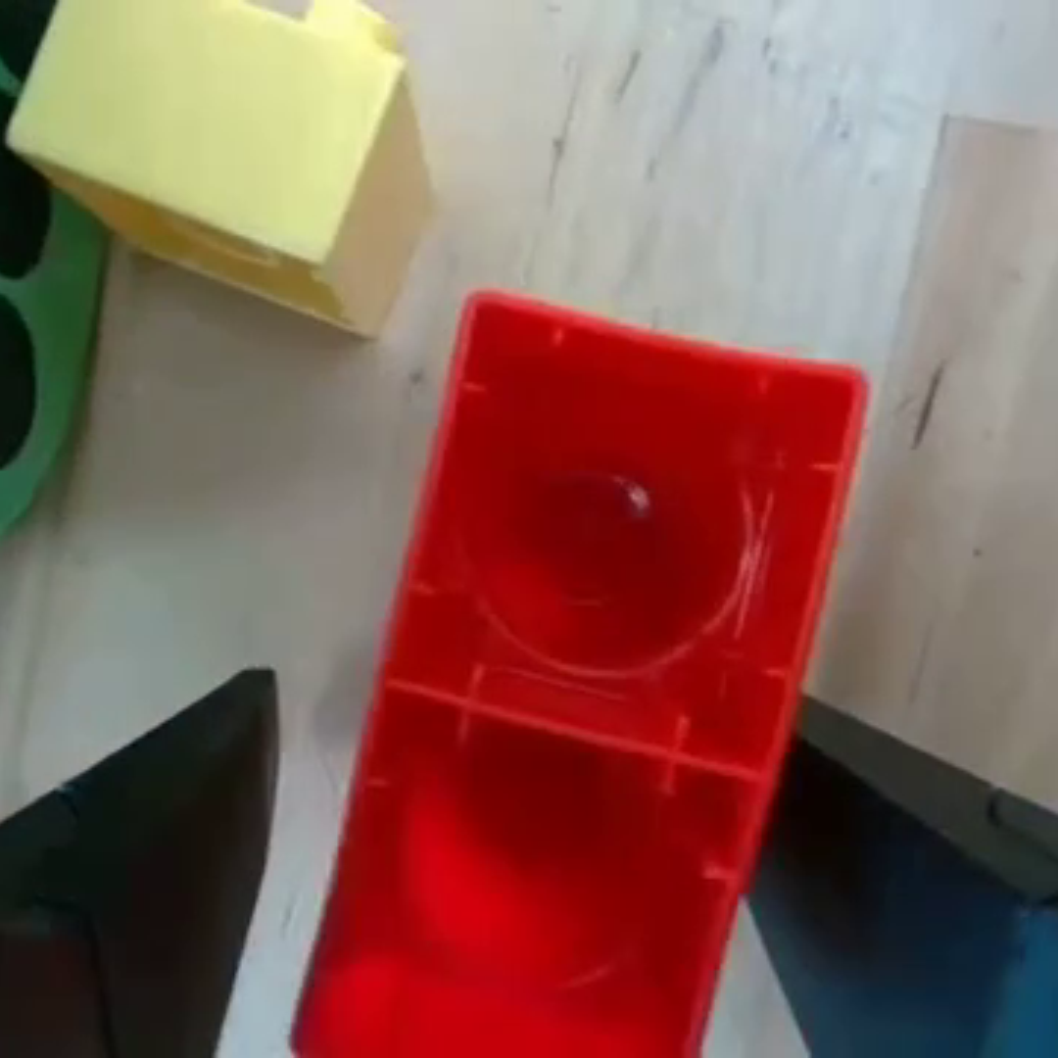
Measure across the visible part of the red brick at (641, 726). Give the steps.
Actual size ≈ 3.2 cm
Edge pixels: (383, 666), (783, 760)
Apparent size = √((783 - 383)² + (760 - 666)²) = 411 px
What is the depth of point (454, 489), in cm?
8.0
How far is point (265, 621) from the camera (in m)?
0.113
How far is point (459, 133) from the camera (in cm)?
11.0
